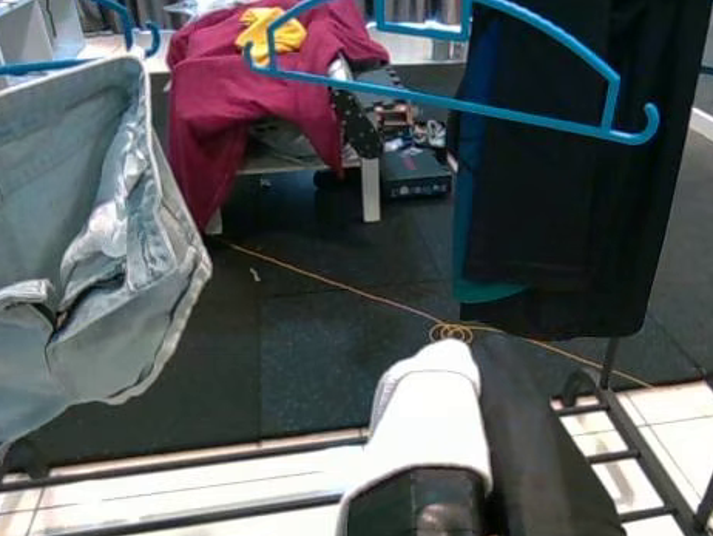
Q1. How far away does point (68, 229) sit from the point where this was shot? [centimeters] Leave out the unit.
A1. 50.9

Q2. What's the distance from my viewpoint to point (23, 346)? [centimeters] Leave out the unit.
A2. 45.9

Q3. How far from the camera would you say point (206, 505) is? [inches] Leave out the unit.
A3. 39.8

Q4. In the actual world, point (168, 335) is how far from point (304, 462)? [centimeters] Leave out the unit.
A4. 57.3

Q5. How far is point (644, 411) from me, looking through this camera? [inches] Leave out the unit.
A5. 45.6

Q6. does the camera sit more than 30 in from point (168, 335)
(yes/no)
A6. No.

